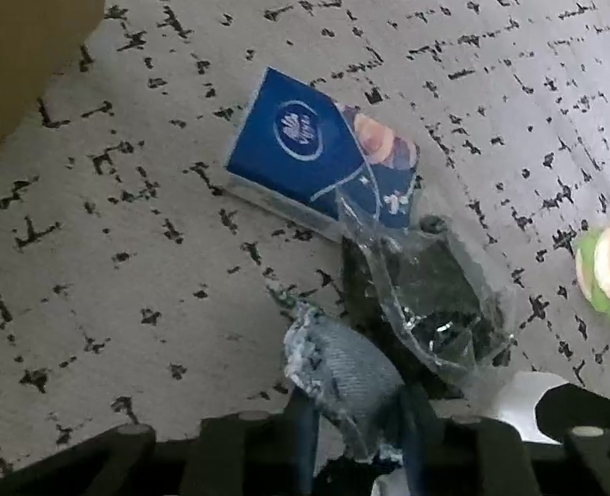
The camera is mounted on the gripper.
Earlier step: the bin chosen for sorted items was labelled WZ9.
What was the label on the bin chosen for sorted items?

WZ9

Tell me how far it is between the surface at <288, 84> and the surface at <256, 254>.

2.5 inches

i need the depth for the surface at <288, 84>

7.9 inches

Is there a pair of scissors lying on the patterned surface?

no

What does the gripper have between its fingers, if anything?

It is holding a piece of grey-blue fabric with a frayed edge.

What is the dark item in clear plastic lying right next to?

the blue pack

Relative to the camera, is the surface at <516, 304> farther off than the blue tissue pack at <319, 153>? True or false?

true

